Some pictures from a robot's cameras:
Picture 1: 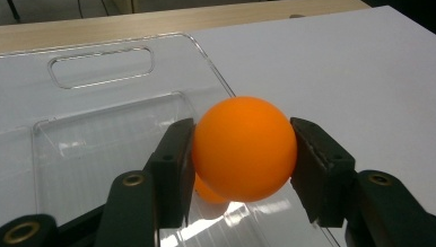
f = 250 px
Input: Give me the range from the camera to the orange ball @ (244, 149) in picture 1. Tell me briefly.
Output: Roughly 2.7 inches from the viewpoint.
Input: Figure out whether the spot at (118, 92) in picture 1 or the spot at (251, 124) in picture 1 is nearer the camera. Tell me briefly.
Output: The spot at (251, 124) in picture 1, it seems.
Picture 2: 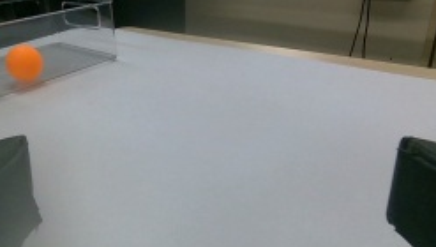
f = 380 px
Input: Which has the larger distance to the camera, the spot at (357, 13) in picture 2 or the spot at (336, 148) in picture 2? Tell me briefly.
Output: The spot at (357, 13) in picture 2.
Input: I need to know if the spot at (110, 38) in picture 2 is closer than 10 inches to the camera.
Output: No.
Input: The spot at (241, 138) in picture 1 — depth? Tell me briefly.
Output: Looks like 2.8 inches.
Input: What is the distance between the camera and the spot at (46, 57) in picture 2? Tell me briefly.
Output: That's 16.1 inches.
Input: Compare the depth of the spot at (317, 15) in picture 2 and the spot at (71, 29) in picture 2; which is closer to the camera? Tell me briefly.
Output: The closer one is the spot at (71, 29) in picture 2.
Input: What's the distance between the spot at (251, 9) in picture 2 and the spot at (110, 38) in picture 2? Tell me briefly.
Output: roughly 53.9 inches
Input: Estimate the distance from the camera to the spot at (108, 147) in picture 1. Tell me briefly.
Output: 9.0 inches.
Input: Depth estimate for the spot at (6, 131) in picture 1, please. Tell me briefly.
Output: I'd say 8.6 inches.
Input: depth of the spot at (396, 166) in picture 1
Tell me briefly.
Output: It's roughly 10.7 inches from the lens.
